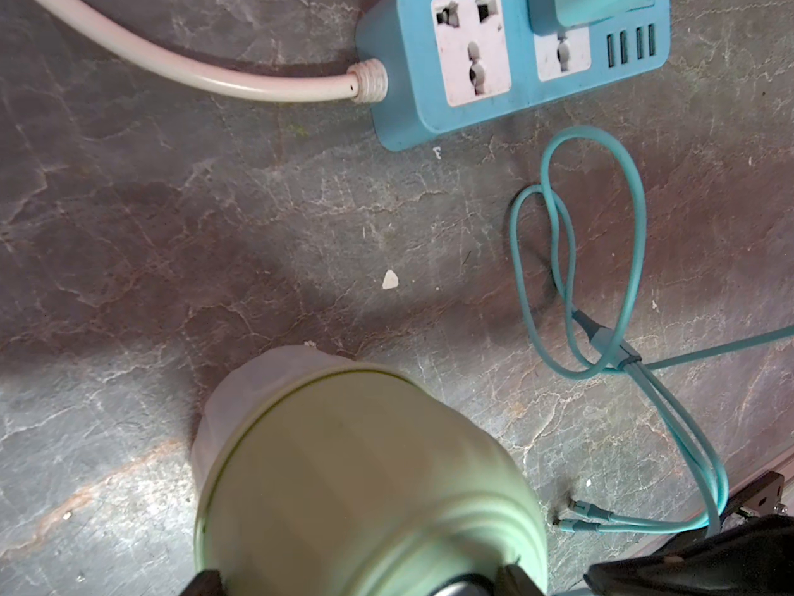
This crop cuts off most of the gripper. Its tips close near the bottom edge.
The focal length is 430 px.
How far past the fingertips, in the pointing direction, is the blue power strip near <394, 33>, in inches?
Approximately 4.8 in
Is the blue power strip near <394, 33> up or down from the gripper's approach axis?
Up
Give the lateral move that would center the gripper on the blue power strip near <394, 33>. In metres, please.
Right: 0.013 m
